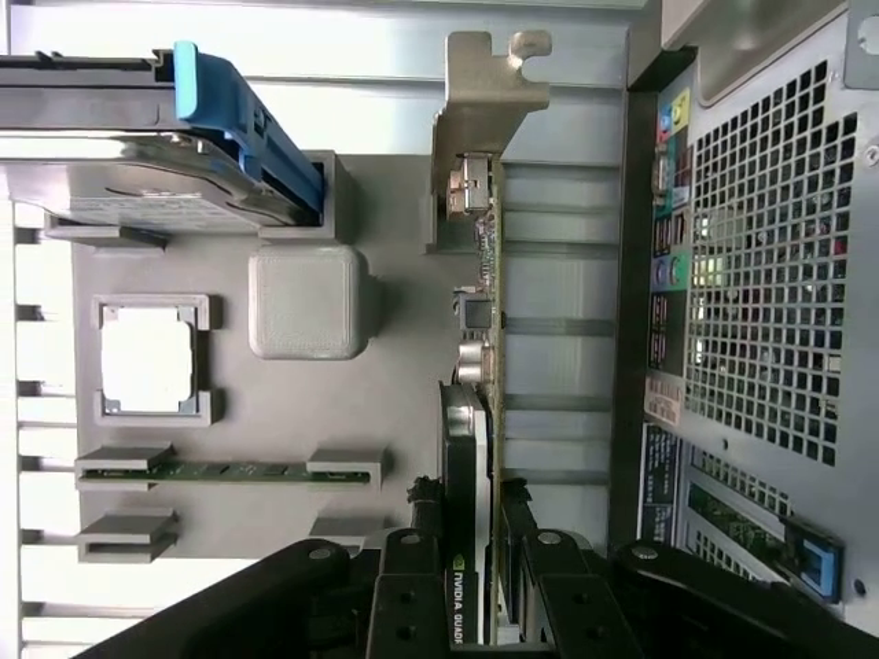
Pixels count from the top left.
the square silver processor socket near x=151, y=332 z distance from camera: 26 cm
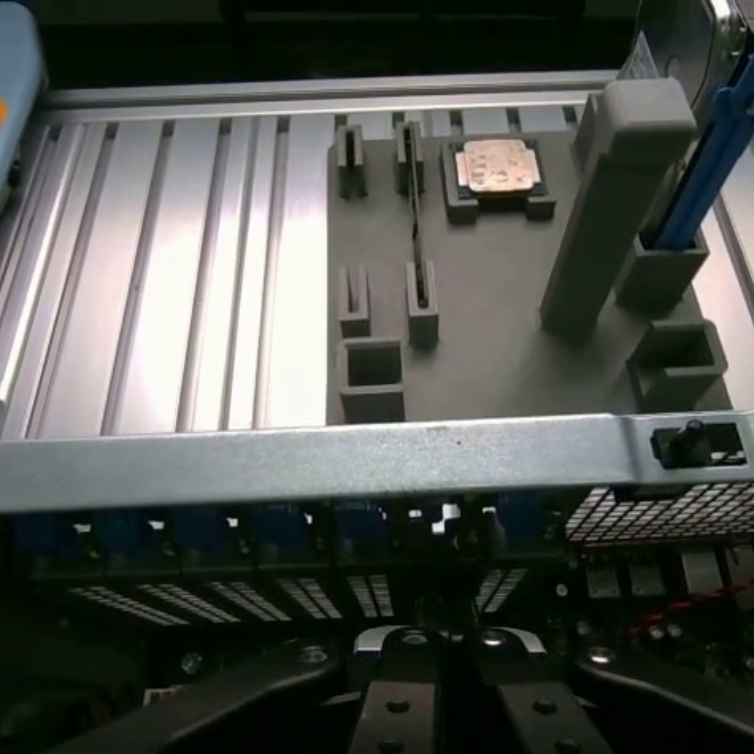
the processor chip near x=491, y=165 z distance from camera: 39 cm
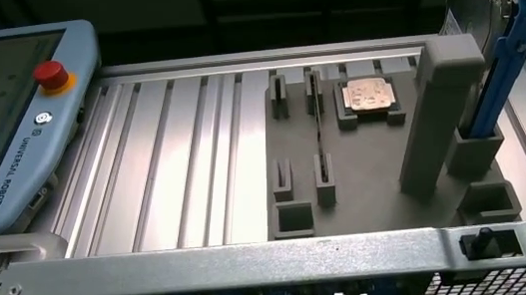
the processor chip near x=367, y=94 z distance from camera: 40 cm
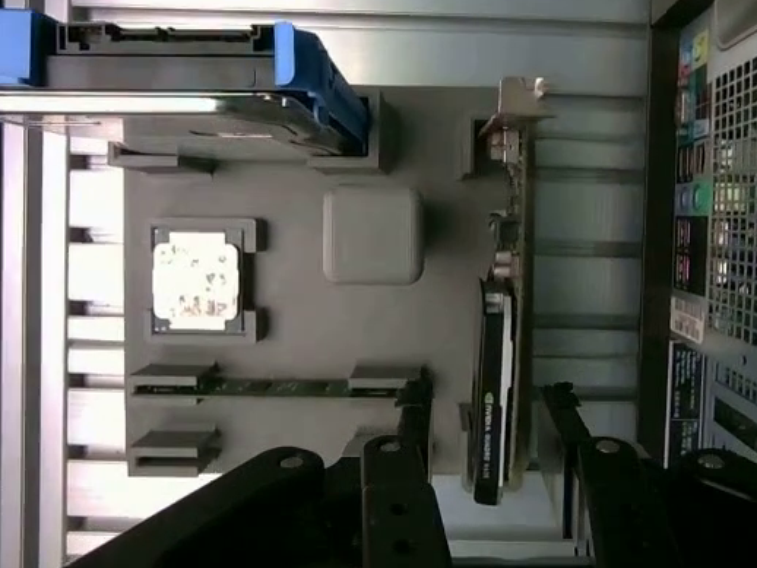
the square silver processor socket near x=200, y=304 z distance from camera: 30 cm
